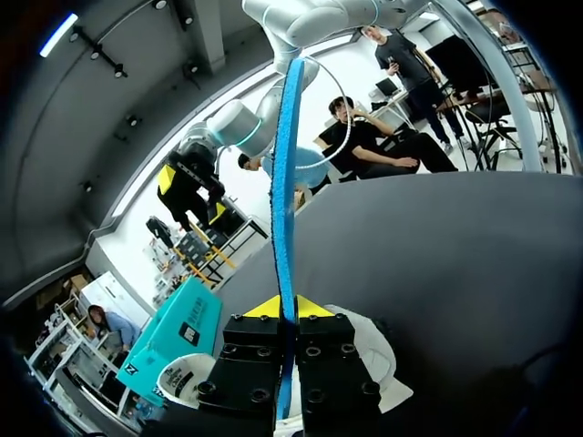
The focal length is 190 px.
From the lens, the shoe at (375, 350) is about ten centimetres away.
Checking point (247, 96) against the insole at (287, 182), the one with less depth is the insole at (287, 182).
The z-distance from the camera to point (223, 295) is seventy centimetres.
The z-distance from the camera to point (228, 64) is two hundred thirty-two centimetres.
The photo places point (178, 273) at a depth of two hundred ninety-three centimetres.
